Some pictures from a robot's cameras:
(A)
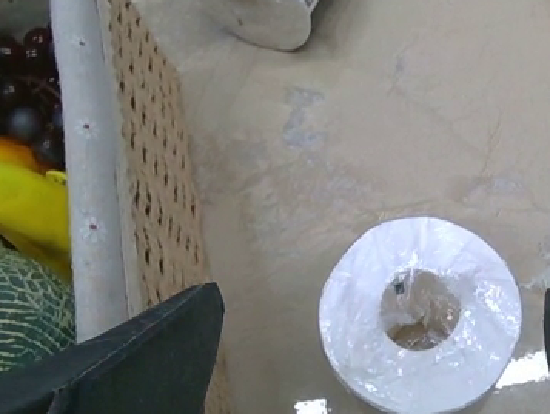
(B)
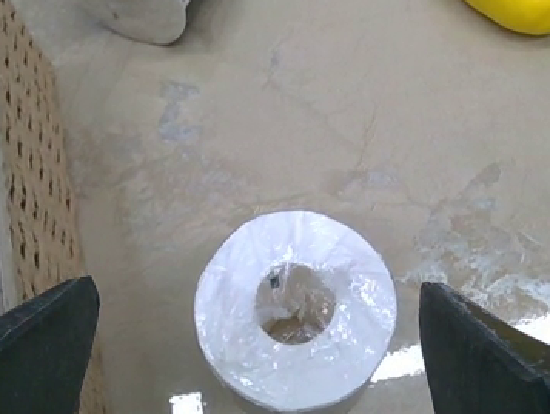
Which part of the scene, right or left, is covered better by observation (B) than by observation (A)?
right
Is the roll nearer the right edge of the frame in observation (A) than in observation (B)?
yes
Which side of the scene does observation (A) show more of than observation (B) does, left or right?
left
